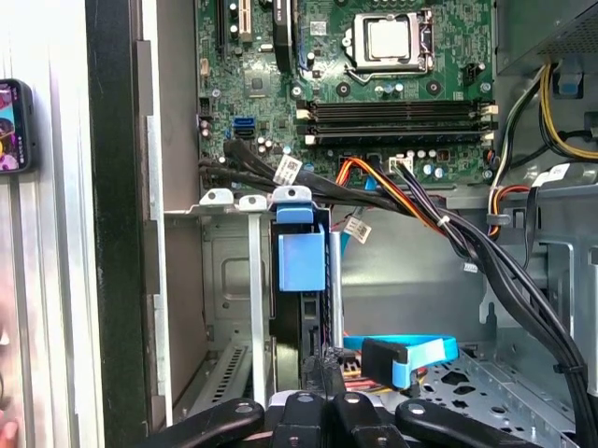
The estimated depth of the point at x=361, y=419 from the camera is 9.9 centimetres.
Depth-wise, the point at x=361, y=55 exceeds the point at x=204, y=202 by 13.4 centimetres.
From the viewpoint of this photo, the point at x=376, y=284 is 32.9 centimetres away.
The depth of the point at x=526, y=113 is 31.1 centimetres.
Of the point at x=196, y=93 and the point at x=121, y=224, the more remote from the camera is the point at x=196, y=93.
